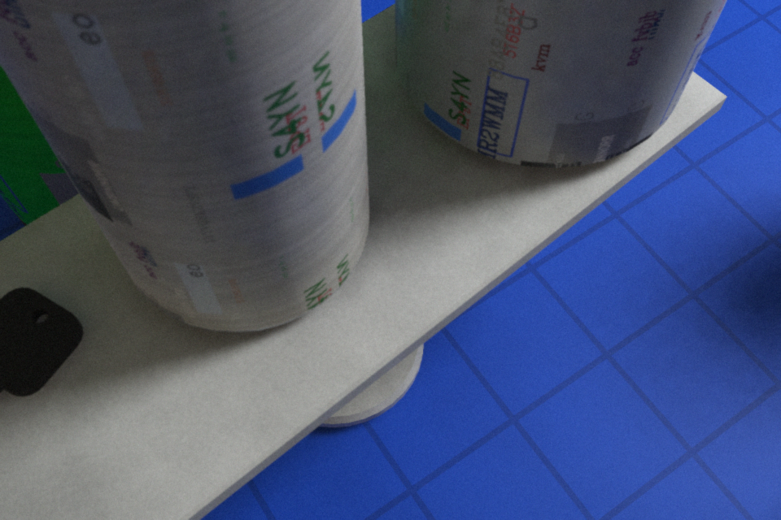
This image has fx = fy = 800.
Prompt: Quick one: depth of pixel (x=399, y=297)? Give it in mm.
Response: around 206 millimeters

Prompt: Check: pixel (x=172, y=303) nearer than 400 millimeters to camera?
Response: yes

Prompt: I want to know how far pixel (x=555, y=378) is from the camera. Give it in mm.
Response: around 297 millimeters

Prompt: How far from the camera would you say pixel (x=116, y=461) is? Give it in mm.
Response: around 186 millimeters

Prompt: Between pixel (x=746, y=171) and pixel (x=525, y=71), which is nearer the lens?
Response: pixel (x=525, y=71)

